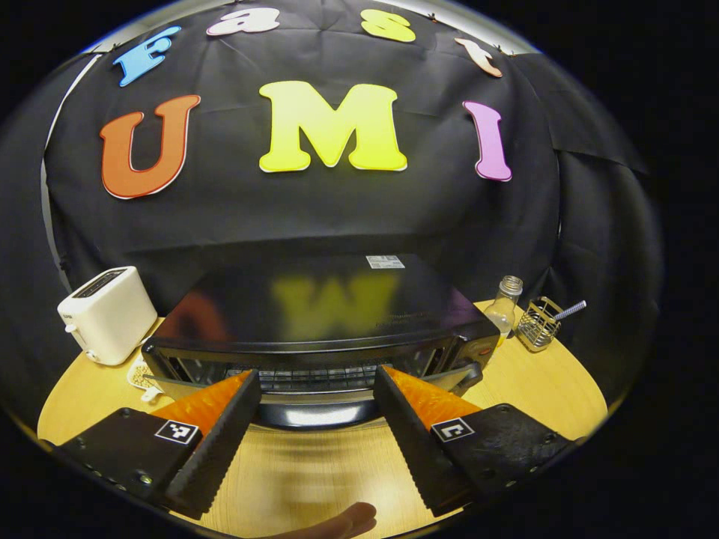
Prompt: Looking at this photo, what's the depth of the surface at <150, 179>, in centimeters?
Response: Close to 35.5 cm.

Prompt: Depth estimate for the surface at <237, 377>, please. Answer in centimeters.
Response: Around 11.9 cm.

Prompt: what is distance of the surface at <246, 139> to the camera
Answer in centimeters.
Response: I'd estimate 41.1 cm.

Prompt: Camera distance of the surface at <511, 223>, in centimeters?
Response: The camera is 65.7 cm from the surface at <511, 223>.

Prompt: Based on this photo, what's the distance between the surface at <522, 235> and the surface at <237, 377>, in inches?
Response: Close to 34.9 in.

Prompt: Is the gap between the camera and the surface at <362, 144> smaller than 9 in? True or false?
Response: False.

